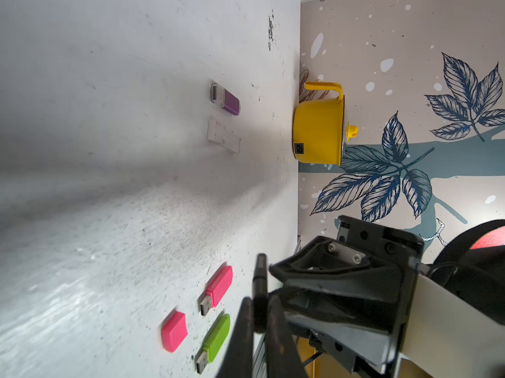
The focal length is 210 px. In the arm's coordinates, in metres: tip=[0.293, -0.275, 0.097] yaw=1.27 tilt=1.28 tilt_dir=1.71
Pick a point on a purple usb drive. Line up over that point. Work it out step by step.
Purple usb drive: at (221, 96)
Where the gripper would land: (121, 276)
Error right in the image ≈ 0.098 m
Error up in the image ≈ 0.124 m
Image right, in the arm's axes = (cos(yaw), sin(yaw)) = (cos(1.27), sin(1.27)) = (0.296, 0.955)
Image up, in the arm's axes = (-sin(yaw), cos(yaw)) = (-0.955, 0.296)
Move = error right * image right + error up * image up = 0.098 * (0.296, 0.955) + 0.124 * (-0.955, 0.296) = (-0.089, 0.130) m
Goal = tip + move = (0.293, -0.275) + (-0.089, 0.130) = (0.204, -0.145) m
Distance to move = sqrt((-0.089)^2 + 0.130^2) = 0.158 m
Already lined up (within 0.02 m)? 0.158 >= 0.02, so no
